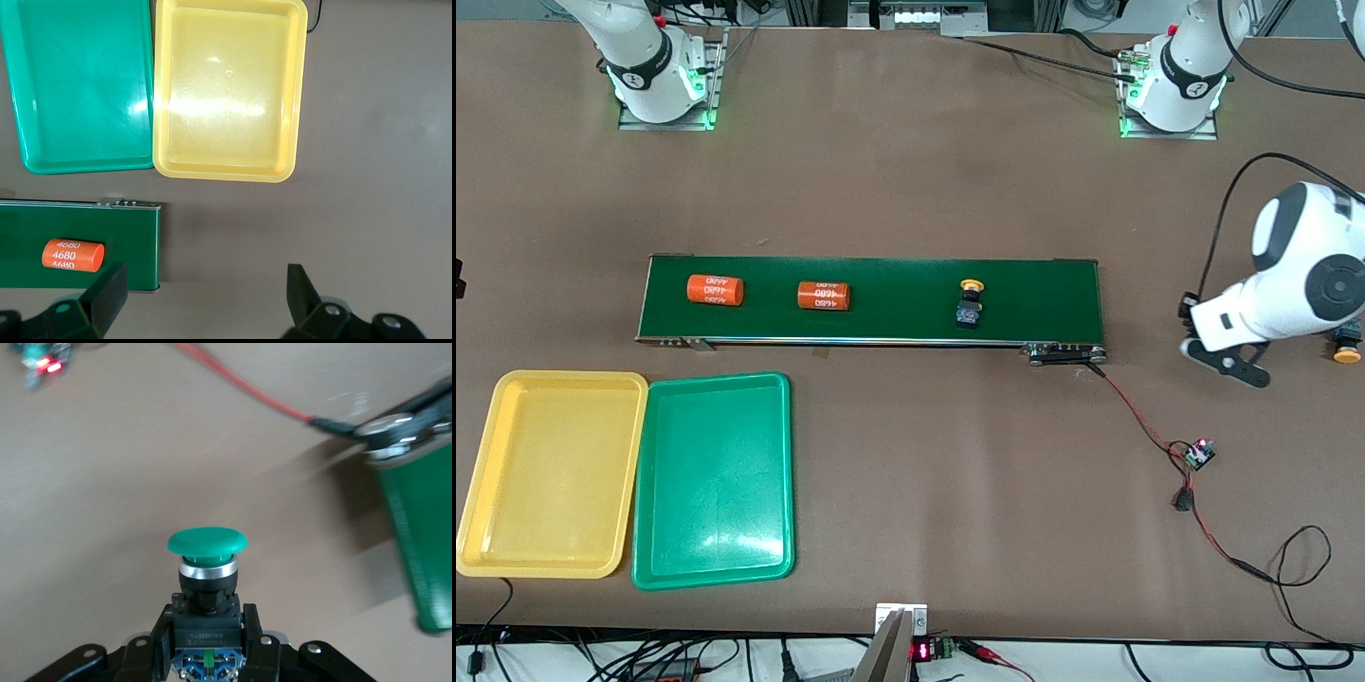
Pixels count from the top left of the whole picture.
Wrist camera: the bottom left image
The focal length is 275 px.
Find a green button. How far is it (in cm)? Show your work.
Pixel: (206, 543)
Opposite edges: (167, 547), (246, 547)
Apparent size = 246 - 167 = 79 px
Actual size ≈ 3.8 cm
Depth = focal length × actual size / apparent size = 275 × 3.8 / 79 = 13.2 cm
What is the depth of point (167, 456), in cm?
22.4
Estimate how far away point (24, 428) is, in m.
0.209
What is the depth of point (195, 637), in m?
0.130
